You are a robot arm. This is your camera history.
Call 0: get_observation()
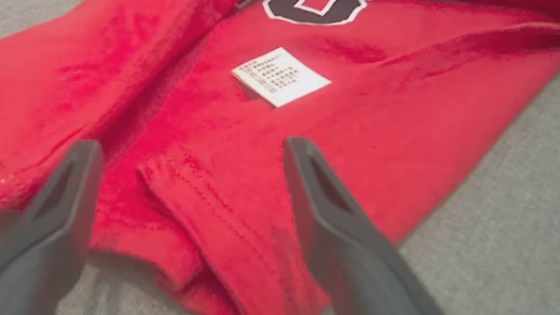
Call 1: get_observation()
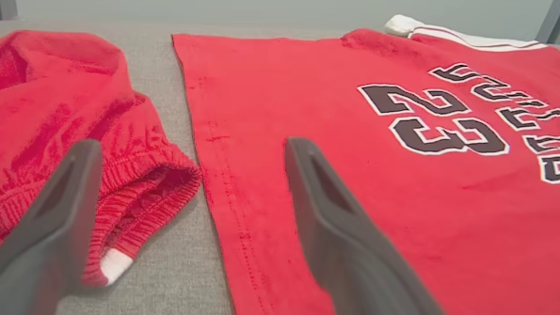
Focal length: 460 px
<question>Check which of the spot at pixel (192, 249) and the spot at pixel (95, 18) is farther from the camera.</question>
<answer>spot at pixel (95, 18)</answer>
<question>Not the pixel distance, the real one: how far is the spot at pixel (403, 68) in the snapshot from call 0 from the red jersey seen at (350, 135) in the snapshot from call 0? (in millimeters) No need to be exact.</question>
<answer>45</answer>
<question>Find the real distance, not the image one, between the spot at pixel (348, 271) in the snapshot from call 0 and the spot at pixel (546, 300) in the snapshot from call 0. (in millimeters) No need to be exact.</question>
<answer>108</answer>
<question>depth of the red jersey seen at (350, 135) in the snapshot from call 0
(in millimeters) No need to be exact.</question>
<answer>163</answer>
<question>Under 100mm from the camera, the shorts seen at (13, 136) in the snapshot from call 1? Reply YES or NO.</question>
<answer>NO.</answer>
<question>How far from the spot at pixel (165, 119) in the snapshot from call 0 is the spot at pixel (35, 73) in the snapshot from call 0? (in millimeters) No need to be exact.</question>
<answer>48</answer>
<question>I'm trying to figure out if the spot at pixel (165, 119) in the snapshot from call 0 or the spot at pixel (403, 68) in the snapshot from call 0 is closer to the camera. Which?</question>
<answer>spot at pixel (165, 119) in the snapshot from call 0</answer>
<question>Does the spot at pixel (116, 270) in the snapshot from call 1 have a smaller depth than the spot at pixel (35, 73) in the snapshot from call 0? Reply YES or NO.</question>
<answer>NO.</answer>
